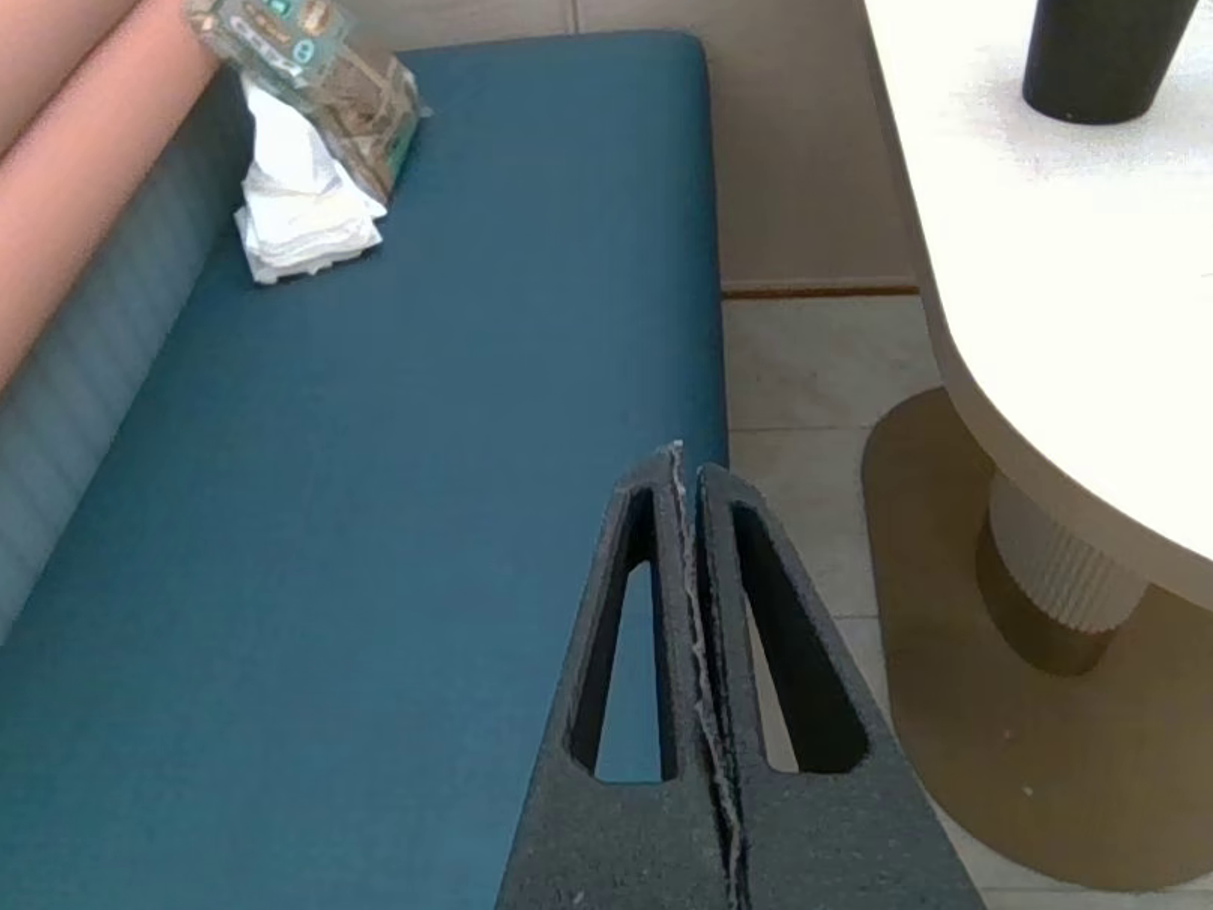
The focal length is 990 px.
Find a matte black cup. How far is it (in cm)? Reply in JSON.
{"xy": [1111, 15], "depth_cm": 42.4}
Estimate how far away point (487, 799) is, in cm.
52.9
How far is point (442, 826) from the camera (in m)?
0.520
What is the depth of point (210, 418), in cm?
76.7
